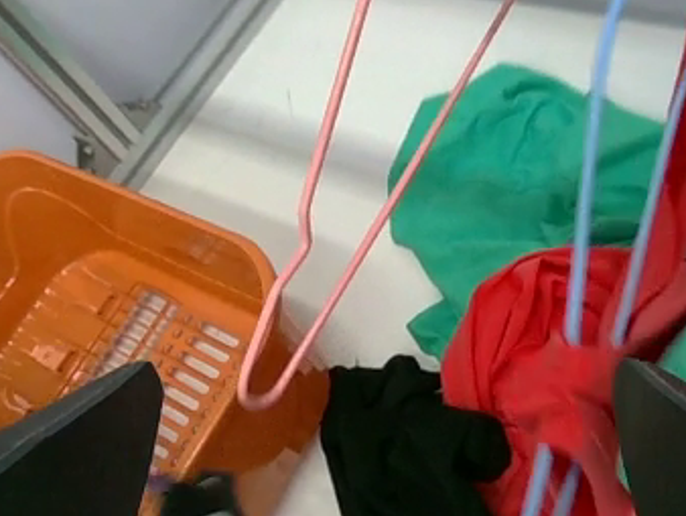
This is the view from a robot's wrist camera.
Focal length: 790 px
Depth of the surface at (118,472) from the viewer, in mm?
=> 130 millimetres
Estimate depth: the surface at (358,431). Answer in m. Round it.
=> 0.58 metres
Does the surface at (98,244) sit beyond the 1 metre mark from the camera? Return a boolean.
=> false
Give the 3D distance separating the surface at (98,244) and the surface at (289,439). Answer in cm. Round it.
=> 30 centimetres
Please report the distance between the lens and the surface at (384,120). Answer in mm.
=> 800 millimetres
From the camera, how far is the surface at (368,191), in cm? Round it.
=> 76 centimetres
